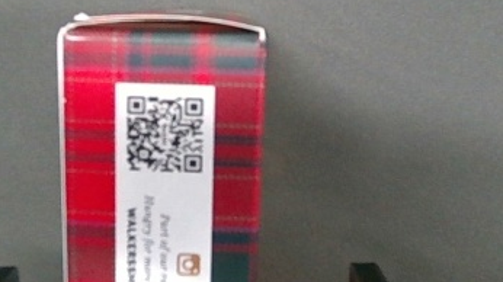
How far are the tips of the gripper jaws from the red cookie box @ (163,240)?
[A] 0.9in
[B] 3.4in
[C] 1.8in
Answer: [C] 1.8in
